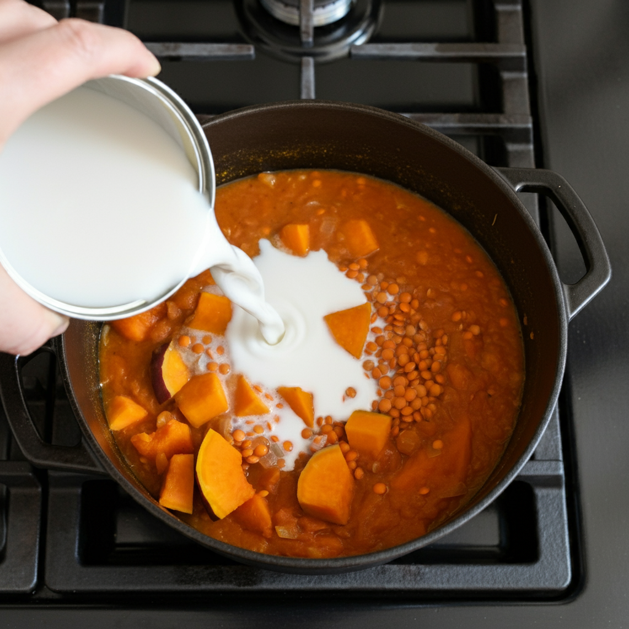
How far from the camera would you say the pot handle seen at (575,226) is? No need to be exact. Say it as you would aloud.
fifty-one centimetres
More than 96 centimetres between the camera and the sweet potato chunk seen at (221,475)?
no
Give the depth of the point at (614,351) relative to the camera. No need to be exact. Say it as you would aloud.
fifty-five centimetres
The point at (242,171) and the pot rim: which one is nearer to the camera?
the pot rim
